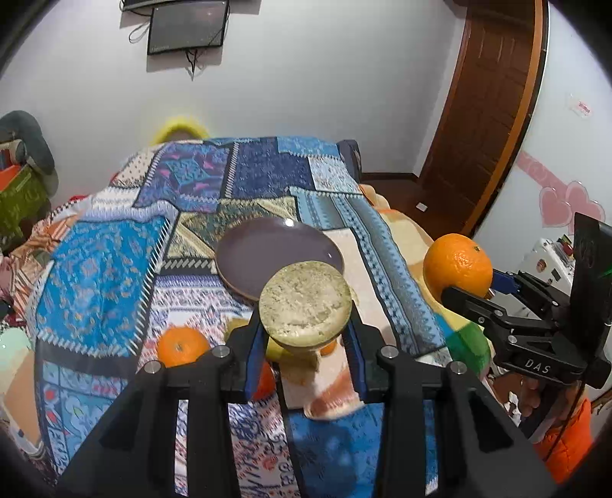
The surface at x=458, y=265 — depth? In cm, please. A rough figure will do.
About 15 centimetres.

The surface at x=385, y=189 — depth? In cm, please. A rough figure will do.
About 195 centimetres.

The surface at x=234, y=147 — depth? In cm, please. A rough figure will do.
About 61 centimetres.

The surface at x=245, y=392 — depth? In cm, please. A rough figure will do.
About 6 centimetres.

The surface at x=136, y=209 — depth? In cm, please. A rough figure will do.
About 37 centimetres.

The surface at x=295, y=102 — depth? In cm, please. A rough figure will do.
About 126 centimetres.

